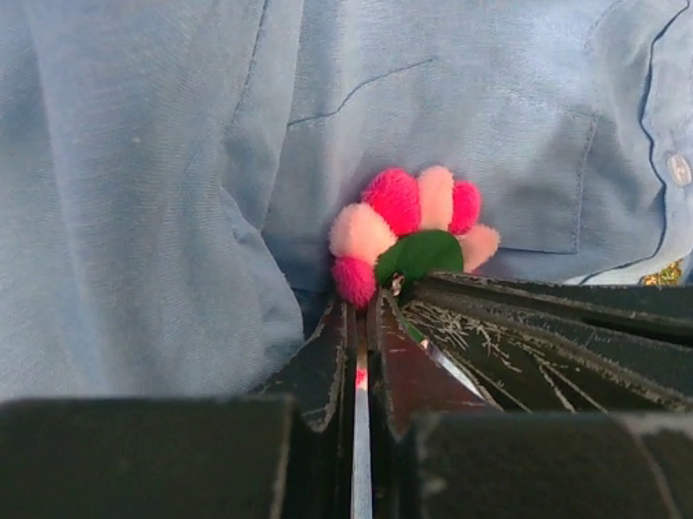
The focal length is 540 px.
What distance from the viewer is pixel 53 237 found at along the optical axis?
93mm

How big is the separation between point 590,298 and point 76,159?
105 millimetres

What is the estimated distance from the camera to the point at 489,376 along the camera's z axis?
12.8 centimetres

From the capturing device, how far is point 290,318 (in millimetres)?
117

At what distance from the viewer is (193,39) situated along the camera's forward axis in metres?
0.09

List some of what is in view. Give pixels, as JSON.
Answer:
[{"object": "dull gold emblem", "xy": [666, 274]}]

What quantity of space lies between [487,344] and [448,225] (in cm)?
3.5

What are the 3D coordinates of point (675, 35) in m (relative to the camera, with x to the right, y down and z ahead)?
(0.113, -0.077, 0.176)

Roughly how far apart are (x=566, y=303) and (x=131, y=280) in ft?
0.29

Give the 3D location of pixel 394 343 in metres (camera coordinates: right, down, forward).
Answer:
(0.009, 0.016, 0.107)

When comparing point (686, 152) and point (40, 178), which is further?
point (686, 152)

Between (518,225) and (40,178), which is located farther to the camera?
(518,225)

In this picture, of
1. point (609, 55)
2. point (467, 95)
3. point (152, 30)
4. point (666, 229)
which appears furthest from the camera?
point (666, 229)

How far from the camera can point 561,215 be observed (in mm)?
187

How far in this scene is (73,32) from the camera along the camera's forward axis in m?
0.08

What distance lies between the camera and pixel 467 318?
13.3cm

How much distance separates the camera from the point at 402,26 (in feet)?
0.41
